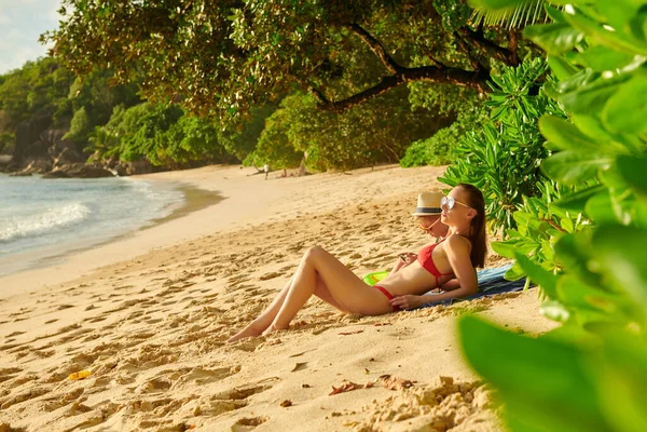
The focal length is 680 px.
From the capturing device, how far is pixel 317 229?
36.6 feet

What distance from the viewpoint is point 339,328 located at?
13.7 feet

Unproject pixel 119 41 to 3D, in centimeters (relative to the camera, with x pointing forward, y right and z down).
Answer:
(1021, -307, -262)

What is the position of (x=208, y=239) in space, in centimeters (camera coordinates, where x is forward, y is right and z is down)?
(1276, -216, 44)

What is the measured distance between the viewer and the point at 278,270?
7301 mm

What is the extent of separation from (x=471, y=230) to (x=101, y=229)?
47.3 feet

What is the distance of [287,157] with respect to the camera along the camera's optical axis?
1452 inches

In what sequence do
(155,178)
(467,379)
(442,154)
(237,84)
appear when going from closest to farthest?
1. (467,379)
2. (237,84)
3. (442,154)
4. (155,178)

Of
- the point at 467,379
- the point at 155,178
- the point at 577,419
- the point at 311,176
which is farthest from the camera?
the point at 155,178

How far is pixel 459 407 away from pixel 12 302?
746 centimetres

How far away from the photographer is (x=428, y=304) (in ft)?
14.6

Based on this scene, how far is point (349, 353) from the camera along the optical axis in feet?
11.1

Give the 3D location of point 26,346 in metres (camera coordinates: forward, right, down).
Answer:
(5.58, -2.44, 1.07)

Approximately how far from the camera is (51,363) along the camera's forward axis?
4.80m

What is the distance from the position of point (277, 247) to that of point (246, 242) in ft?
5.56

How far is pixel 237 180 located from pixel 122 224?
19.6 metres

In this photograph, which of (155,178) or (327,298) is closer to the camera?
(327,298)

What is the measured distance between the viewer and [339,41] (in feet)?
30.6

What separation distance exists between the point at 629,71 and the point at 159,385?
3425 millimetres

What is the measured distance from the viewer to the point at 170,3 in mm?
10570

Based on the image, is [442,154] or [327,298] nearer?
[327,298]

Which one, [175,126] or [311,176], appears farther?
[175,126]

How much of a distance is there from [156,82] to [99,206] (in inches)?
644
